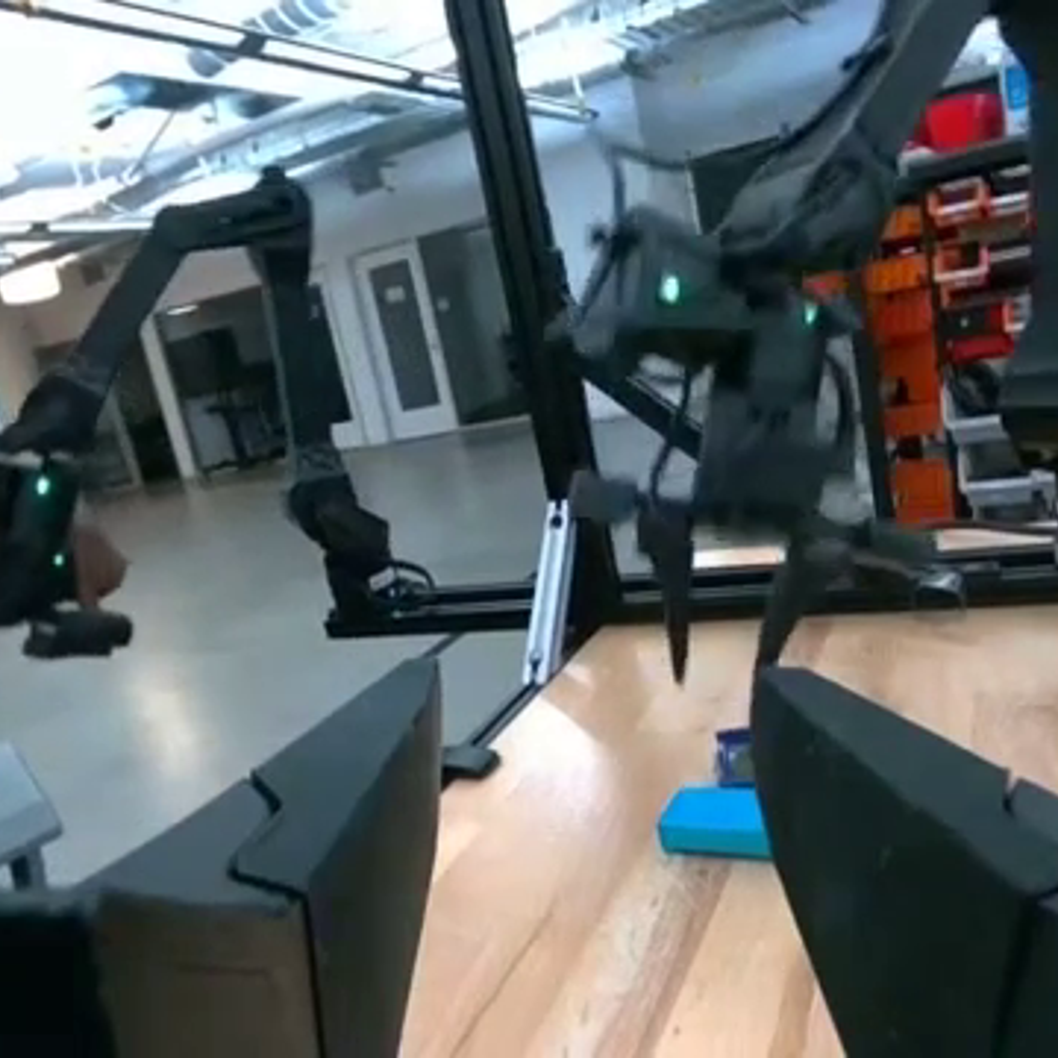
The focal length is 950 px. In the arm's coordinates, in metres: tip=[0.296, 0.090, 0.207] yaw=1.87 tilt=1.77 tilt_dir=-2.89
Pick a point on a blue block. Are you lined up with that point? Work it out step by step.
Blue block: at (709, 821)
Where the gripper would land if lowered straight down: below the picture
Offset right in the picture ≈ 0.051 m
Offset up in the picture ≈ 0.302 m
Picture right, in the arm's axes = (cos(yaw), sin(yaw)) = (cos(1.87), sin(1.87)) = (-0.295, 0.956)
Picture up, in the arm's axes = (-sin(yaw), cos(yaw)) = (-0.956, -0.295)
Move = offset right × picture right + offset up × picture up = 0.051 × (-0.295, 0.956) + 0.302 × (-0.956, -0.295) = (-0.304, -0.040) m
Goal = tip + move = (0.296, 0.090) + (-0.304, -0.040) = (-0.008, 0.050) m
Distance to move = √((-0.304)² + (-0.040)²) = 0.307 m
Lined up (within 0.02 m)? 0.307 ≥ 0.02, so no
